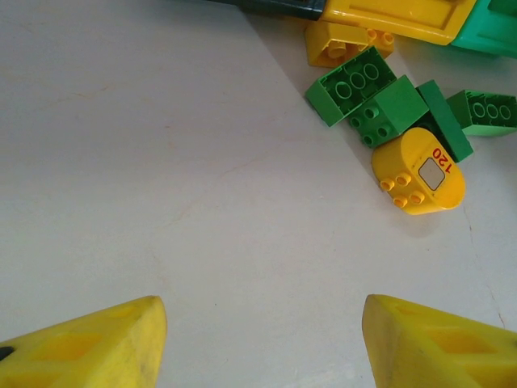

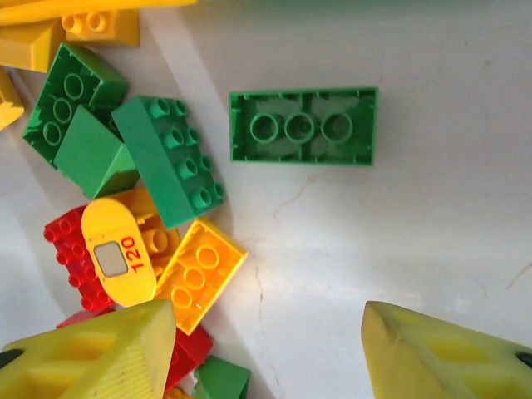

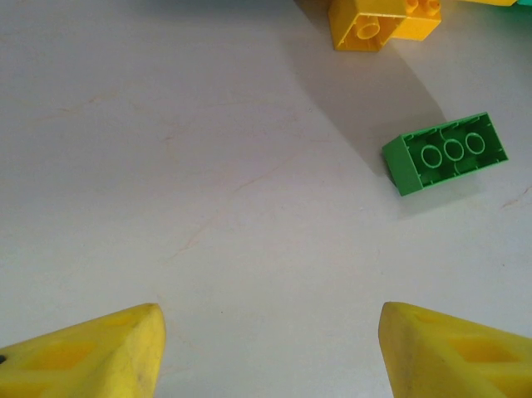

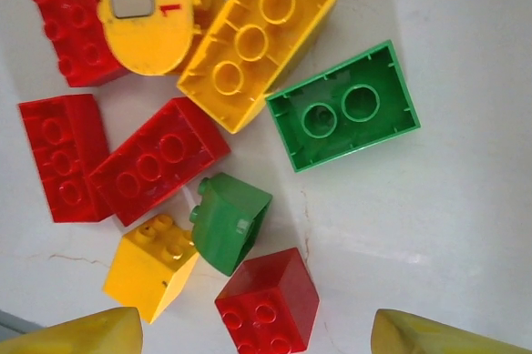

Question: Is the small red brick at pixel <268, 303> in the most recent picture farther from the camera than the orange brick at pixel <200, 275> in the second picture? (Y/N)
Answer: N.

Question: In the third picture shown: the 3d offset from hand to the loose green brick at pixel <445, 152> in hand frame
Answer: Right: 0.096m, up: 0.018m, forward: 0.103m.

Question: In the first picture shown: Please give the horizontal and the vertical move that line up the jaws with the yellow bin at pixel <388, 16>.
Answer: Right: 0.091m, up: 0.089m.

